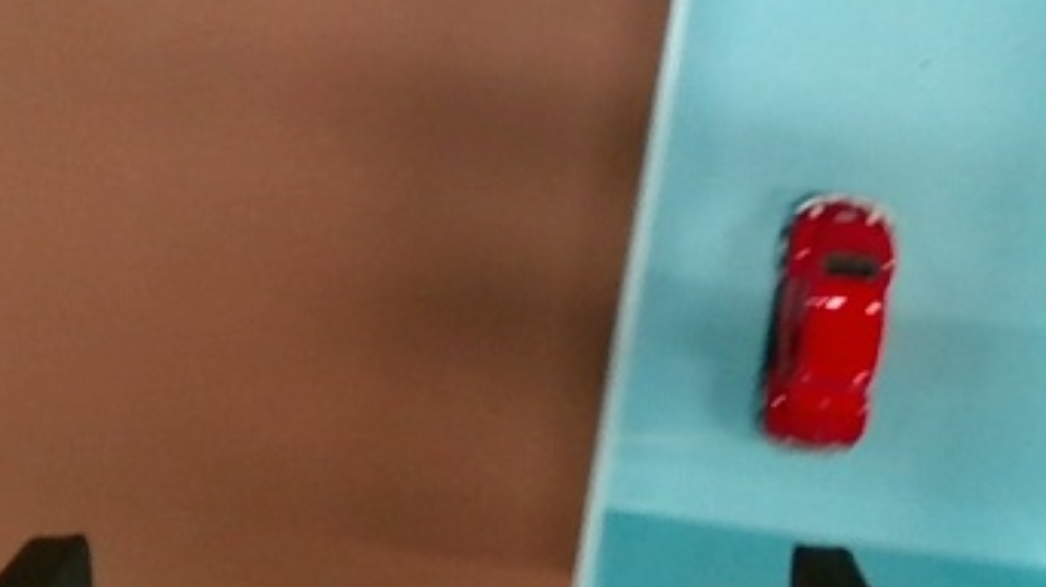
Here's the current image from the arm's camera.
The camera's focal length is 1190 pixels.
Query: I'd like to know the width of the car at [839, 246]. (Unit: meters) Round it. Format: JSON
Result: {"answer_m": 0.04}
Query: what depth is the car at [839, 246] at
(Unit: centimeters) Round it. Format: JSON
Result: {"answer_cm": 47}
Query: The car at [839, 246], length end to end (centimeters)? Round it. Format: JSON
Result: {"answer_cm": 10}
